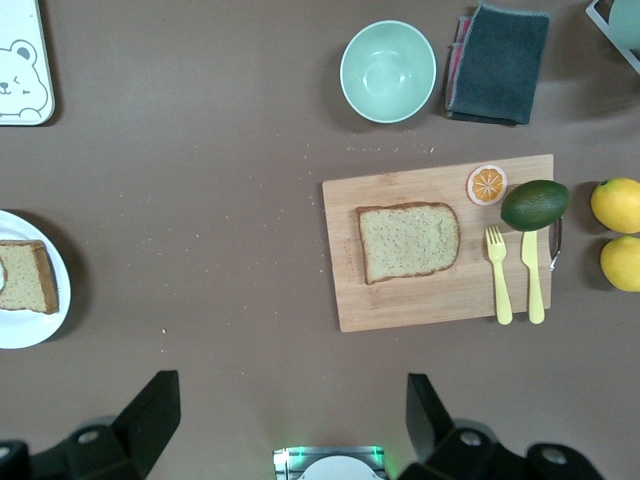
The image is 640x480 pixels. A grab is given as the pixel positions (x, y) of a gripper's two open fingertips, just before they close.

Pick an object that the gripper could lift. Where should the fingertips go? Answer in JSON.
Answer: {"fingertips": [[517, 236], [543, 173]]}

